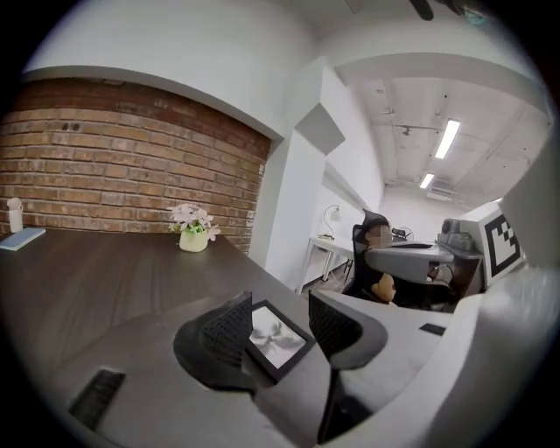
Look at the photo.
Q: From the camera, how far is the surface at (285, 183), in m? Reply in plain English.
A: The distance between the lens and the surface at (285, 183) is 0.747 m.
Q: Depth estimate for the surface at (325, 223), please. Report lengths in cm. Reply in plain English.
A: The surface at (325, 223) appears at a camera distance of 157.9 cm.
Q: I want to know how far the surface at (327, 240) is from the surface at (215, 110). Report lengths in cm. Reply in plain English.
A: The 3D distance between the surface at (327, 240) and the surface at (215, 110) comes to 140.5 cm.
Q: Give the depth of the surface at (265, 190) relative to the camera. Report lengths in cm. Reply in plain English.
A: The range from the camera to the surface at (265, 190) is 82.5 cm.
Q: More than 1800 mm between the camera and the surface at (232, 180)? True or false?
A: false
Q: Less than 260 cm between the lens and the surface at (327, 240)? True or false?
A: true
